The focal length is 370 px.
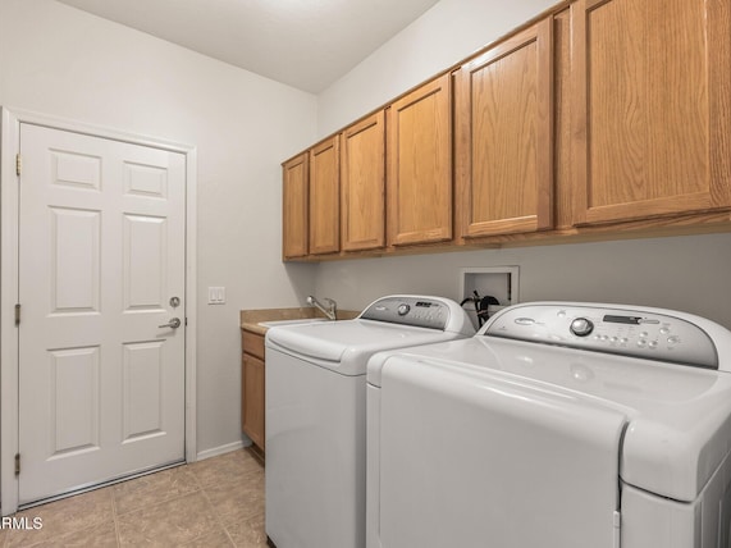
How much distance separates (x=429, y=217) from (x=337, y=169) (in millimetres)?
803

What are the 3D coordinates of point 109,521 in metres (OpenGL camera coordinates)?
(-1.24, -1.20, -1.78)

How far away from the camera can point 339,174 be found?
2164 millimetres

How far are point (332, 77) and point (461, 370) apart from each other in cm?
253

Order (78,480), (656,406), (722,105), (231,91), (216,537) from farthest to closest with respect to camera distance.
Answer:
(231,91) > (78,480) > (216,537) > (722,105) > (656,406)

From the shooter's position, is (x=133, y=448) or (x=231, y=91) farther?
(x=231, y=91)

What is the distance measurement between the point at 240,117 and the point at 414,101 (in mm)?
1485

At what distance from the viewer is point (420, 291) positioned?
208 centimetres

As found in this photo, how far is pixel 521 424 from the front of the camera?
71 cm

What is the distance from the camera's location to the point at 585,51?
44.4 inches

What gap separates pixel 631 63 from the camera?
1.04 metres

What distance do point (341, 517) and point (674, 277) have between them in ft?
4.33

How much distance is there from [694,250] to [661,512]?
986 mm

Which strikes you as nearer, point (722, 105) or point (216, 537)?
point (722, 105)

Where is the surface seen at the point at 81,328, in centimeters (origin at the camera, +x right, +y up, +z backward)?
(-158, -30, -203)

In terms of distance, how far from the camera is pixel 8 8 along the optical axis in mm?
1844

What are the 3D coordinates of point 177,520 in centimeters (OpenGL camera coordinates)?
(-92, -121, -180)

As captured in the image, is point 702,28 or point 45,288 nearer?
point 702,28

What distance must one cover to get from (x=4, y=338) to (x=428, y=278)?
2.17 m

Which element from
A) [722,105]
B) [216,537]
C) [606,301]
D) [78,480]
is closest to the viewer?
[722,105]

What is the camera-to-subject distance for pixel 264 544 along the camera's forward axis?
1647 millimetres

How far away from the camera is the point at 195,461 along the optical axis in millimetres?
2364

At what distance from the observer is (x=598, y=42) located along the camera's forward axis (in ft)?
3.63
